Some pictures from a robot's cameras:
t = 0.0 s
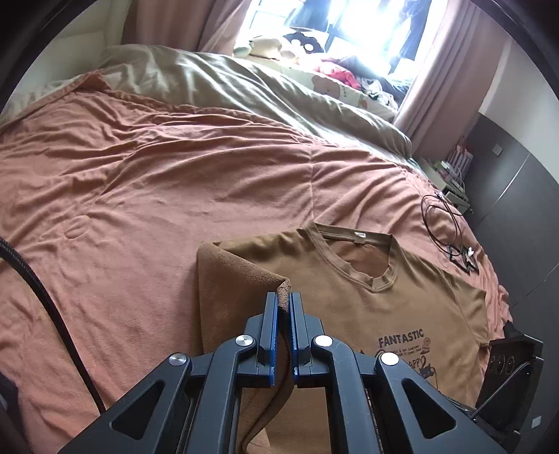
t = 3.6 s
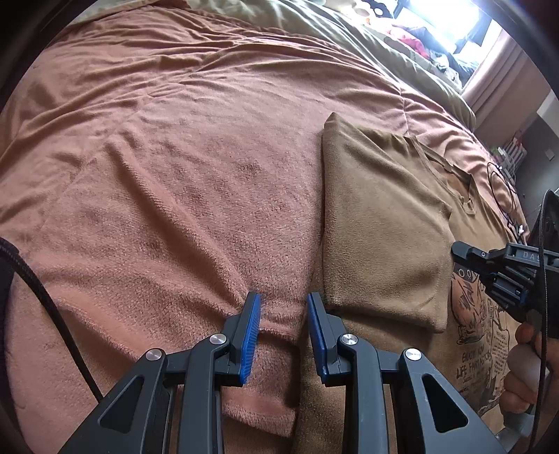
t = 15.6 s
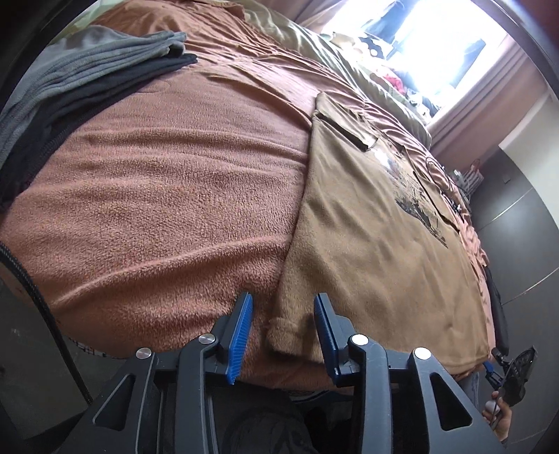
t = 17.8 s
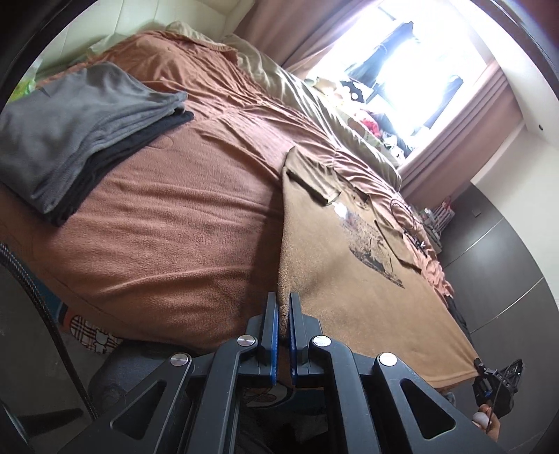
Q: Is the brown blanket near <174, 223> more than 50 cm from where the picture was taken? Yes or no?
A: no
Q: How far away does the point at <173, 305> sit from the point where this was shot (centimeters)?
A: 15.9
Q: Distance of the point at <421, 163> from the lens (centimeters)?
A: 152.1
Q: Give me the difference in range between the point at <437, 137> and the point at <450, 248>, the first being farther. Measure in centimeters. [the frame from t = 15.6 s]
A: 94.8
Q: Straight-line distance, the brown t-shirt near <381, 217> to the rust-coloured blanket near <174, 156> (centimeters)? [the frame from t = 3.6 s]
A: 18.3
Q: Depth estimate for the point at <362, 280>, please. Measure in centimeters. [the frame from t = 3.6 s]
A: 13.1
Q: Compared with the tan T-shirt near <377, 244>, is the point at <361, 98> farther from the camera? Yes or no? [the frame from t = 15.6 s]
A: yes
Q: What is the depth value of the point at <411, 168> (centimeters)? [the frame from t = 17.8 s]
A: 157.9
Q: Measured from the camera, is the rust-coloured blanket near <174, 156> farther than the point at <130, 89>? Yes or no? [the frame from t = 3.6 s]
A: no
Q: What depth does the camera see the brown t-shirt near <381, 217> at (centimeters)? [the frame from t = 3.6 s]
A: 16.9
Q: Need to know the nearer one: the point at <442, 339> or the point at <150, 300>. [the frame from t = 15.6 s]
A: point at <150, 300>
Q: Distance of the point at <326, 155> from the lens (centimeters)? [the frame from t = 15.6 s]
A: 24.5
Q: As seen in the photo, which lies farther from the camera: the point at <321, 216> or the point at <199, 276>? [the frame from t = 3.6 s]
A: point at <321, 216>
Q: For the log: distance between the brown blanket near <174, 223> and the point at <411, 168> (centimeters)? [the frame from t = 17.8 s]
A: 198.7
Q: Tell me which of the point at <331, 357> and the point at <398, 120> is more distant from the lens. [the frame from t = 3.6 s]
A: point at <398, 120>
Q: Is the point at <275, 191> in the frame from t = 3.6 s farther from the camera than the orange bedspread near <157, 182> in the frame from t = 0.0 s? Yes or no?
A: no
